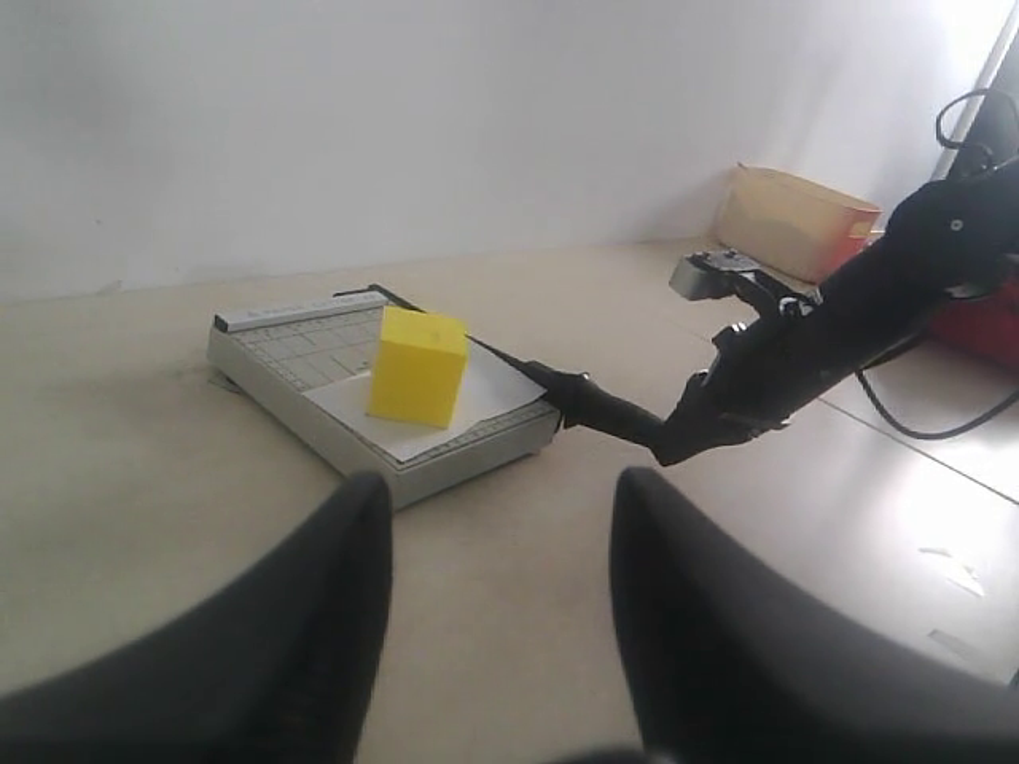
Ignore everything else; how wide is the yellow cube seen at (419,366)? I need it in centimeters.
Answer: It's about 6.0 centimeters across.
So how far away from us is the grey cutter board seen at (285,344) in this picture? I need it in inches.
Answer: About 23.5 inches.
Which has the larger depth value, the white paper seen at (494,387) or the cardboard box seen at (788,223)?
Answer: Probably the cardboard box.
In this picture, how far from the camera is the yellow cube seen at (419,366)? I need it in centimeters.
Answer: I'd say 52.2 centimeters.
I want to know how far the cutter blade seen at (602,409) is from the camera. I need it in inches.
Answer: It's about 23.3 inches away.
